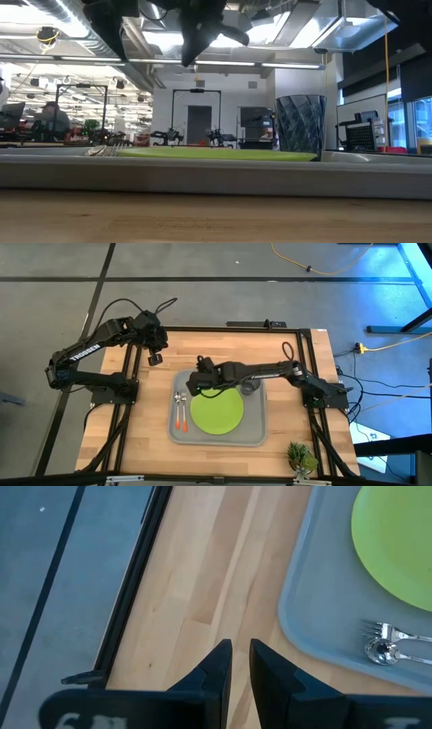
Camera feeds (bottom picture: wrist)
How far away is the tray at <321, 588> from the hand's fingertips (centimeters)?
around 26.0 centimeters
